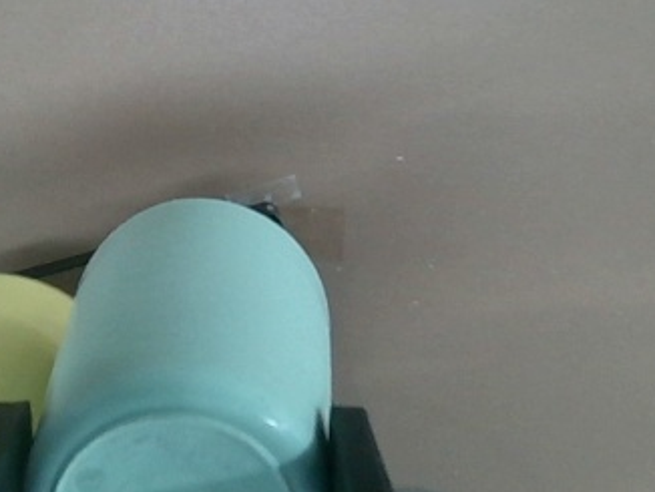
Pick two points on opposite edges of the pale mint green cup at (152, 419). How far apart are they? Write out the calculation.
True size ≈ 5.3 cm
Edges: (43, 419), (328, 419)
Size in pixels = 328 − 43 = 285 px
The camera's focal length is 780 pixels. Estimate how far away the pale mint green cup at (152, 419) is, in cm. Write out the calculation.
Distance from the camera = focal length × true size / size in pixels = 780 × 5.3 / 285 = 14.5 cm
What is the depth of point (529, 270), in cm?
32.8
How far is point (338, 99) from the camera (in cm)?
31.3
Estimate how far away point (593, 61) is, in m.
0.312
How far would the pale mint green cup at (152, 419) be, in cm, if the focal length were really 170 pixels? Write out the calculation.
Distance from the camera = focal length × true size / size in pixels = 170 × 5.3 / 285 = 3.2 cm
